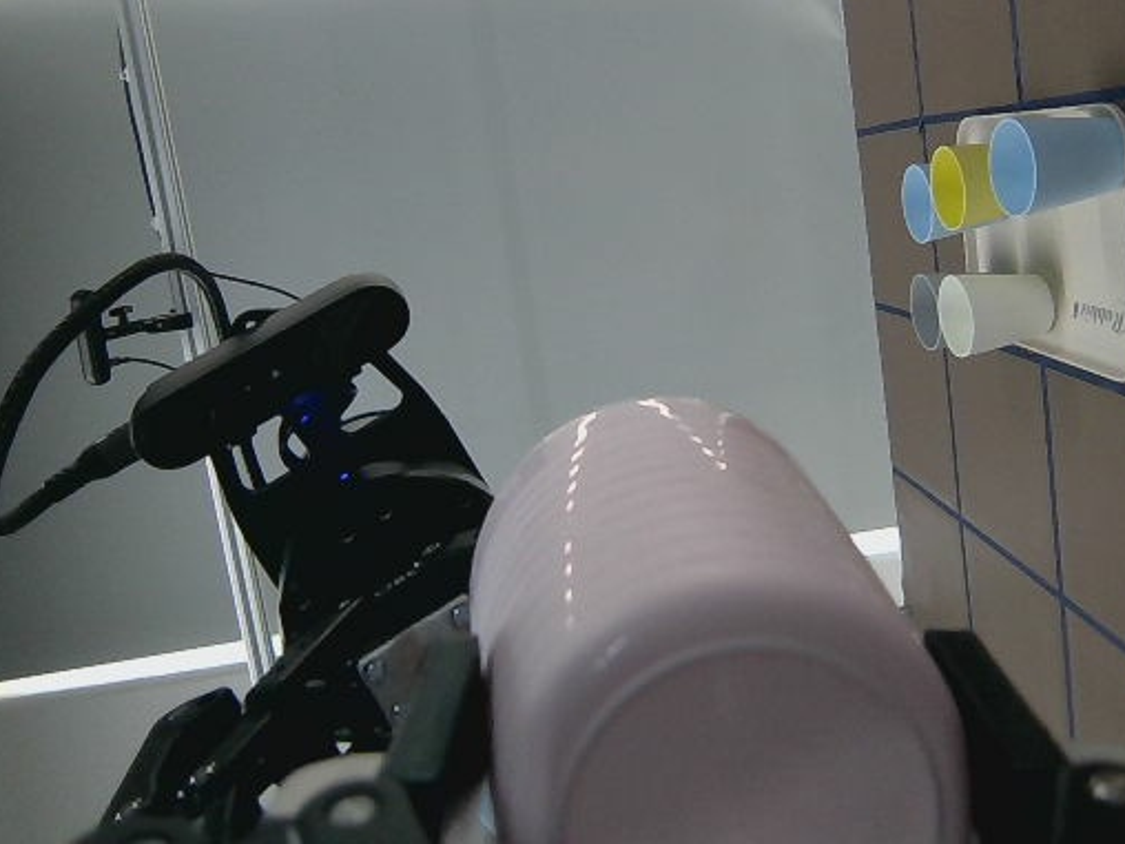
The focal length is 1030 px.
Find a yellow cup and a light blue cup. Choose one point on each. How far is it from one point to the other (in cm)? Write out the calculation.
Yellow cup: pixel (964, 200), depth ≈ 89.6 cm
Light blue cup: pixel (1053, 162), depth ≈ 75.8 cm
Gap in the image plane ≈ 2.4 cm
Depth gap = 89.6 - 75.8 = 13.8 cm
Straight-line distance = √(gap in the image plane² + depth gap²) = √(2.4² + 13.8²) = 14.0 cm
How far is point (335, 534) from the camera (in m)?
0.288
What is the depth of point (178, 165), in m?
1.352
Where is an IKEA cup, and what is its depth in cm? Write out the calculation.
Location: (988, 313)
Edge pixels: (940, 315), (1053, 315)
Span in the image = 1053 - 940 = 113 px
True span ≈ 9.8 cm
Depth = focal length × true span / span in the image = 1030 × 9.8 / 113 = 89.3 cm
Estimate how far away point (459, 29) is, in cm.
210.6
